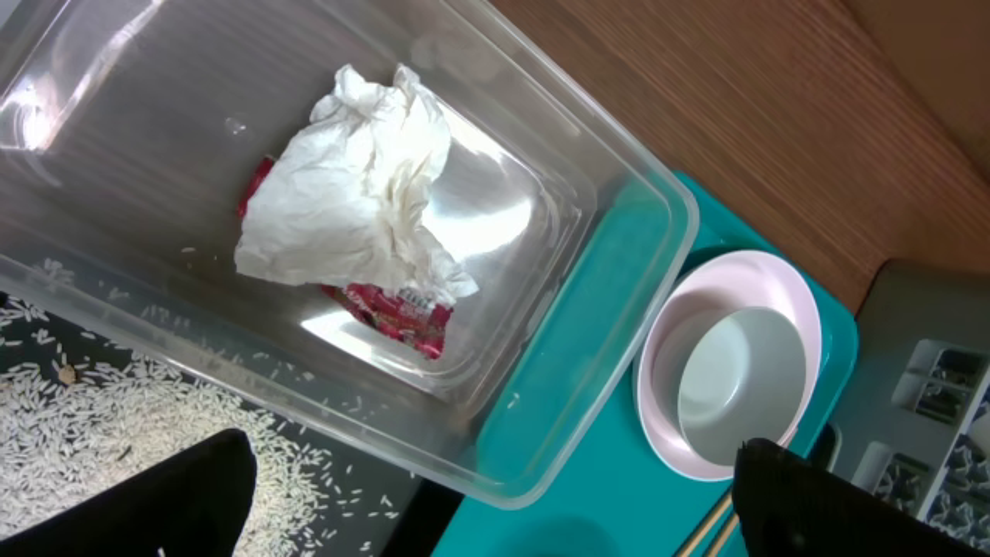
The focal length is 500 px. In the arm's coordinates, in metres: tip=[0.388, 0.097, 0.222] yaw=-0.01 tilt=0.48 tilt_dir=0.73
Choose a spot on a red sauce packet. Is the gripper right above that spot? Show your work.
Red sauce packet: at (404, 316)
Where the gripper would land: (368, 296)
Offset right in the picture ≈ 0.019 m
Offset up in the picture ≈ -0.013 m
Picture right, in the arm's axes = (cos(yaw), sin(yaw)) = (cos(-0.01), sin(-0.01)) = (1.000, -0.010)
Picture up, in the arm's axes = (-sin(yaw), cos(yaw)) = (0.010, 1.000)
Move = offset right × picture right + offset up × picture up = 0.019 × (1.000, -0.010) + (-0.013) × (0.010, 1.000) = (0.019, -0.013) m
New position = tip + move = (0.388, 0.097) + (0.019, -0.013) = (0.407, 0.084) m
Distance to move = √(0.019² + (-0.013)²) = 0.023 m
Lined up (within 0.02 m)? 0.023 ≥ 0.02, so no
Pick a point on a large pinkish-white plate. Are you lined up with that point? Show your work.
Large pinkish-white plate: at (747, 279)
Where the gripper would land: (368, 296)
Offset right in the picture ≈ 0.295 m
Offset up in the picture ≈ -0.006 m (as if seen from straight overhead; perspective puts the point's pixel above the landing spot)
Picture right, in the arm's axes = (cos(yaw), sin(yaw)) = (cos(-0.01), sin(-0.01)) = (1.000, -0.010)
Picture up, in the arm's axes = (-sin(yaw), cos(yaw)) = (0.010, 1.000)
Move = offset right × picture right + offset up × picture up = 0.295 × (1.000, -0.010) + (-0.006) × (0.010, 1.000) = (0.295, -0.009) m
New position = tip + move = (0.388, 0.097) + (0.295, -0.009) = (0.683, 0.088) m
Distance to move = √(0.295² + (-0.009)²) = 0.295 m
Lined up (within 0.02 m)? 0.295 ≥ 0.02, so no
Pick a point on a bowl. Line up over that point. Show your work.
Bowl: at (733, 355)
Where the gripper would land: (368, 296)
Offset right in the picture ≈ 0.291 m
Offset up in the picture ≈ -0.068 m
Picture right, in the arm's axes = (cos(yaw), sin(yaw)) = (cos(-0.01), sin(-0.01)) = (1.000, -0.010)
Picture up, in the arm's axes = (-sin(yaw), cos(yaw)) = (0.010, 1.000)
Move = offset right × picture right + offset up × picture up = 0.291 × (1.000, -0.010) + (-0.068) × (0.010, 1.000) = (0.290, -0.071) m
New position = tip + move = (0.388, 0.097) + (0.290, -0.071) = (0.678, 0.026) m
Distance to move = √(0.290² + (-0.071)²) = 0.299 m
Lined up to begin with (within 0.02 m)? 0.299 ≥ 0.02, so no
